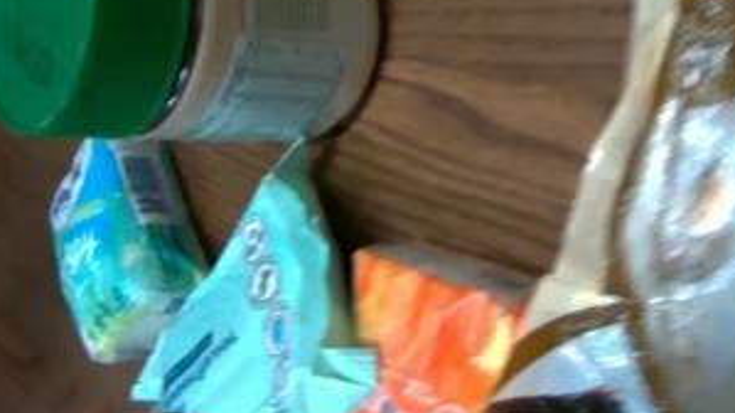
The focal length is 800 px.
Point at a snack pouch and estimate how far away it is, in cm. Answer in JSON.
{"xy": [129, 251], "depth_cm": 26.2}
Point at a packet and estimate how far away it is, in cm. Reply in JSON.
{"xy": [259, 369], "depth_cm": 21.4}
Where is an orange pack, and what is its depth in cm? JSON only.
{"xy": [438, 306], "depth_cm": 18.3}
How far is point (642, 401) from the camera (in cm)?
16.4
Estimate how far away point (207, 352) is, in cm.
23.1
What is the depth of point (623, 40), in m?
0.182
